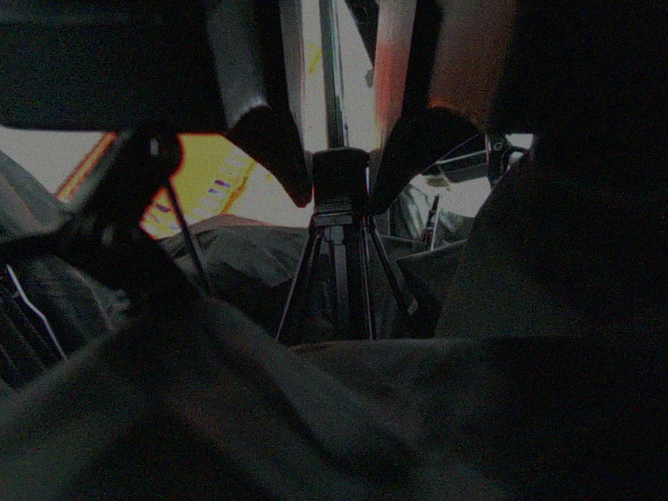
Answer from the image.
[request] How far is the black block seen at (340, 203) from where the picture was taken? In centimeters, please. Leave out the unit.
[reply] 14.7
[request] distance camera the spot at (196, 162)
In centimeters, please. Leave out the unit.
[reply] 51.1
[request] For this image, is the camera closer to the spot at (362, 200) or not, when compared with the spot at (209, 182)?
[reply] yep
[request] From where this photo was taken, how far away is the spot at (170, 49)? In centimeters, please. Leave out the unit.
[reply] 3.2
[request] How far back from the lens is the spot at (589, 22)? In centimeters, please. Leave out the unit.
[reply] 2.9
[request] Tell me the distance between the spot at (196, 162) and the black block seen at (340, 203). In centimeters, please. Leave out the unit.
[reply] 41.4
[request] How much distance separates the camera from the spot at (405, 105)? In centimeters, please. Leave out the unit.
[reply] 6.9
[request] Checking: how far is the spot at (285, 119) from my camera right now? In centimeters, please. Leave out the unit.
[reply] 7.2
